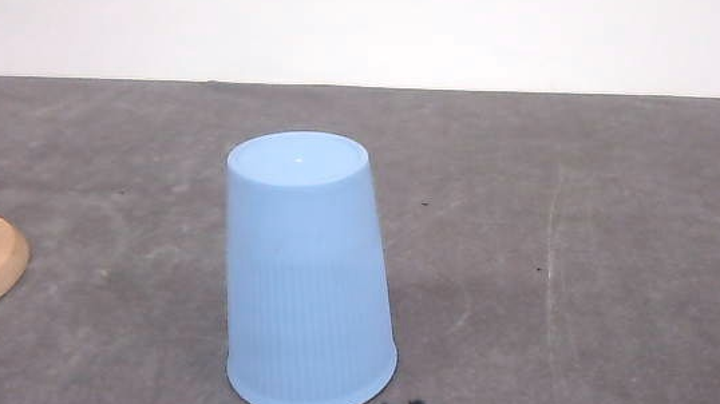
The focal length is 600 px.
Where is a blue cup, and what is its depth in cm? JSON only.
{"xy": [311, 327], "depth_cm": 25.1}
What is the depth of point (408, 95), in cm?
67.2
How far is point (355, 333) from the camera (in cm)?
26.3
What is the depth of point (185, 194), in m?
0.452
